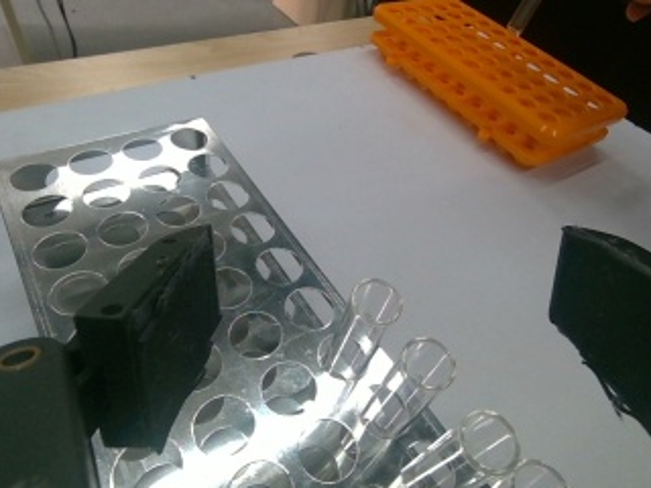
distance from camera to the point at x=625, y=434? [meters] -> ~0.232m.
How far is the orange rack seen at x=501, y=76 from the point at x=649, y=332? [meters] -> ~0.374m.
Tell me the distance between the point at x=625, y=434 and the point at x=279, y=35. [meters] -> ~0.510m.
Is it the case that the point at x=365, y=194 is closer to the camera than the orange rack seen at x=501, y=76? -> Yes.
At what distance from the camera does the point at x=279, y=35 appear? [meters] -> ~0.530m.
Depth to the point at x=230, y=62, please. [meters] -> ~0.472m.
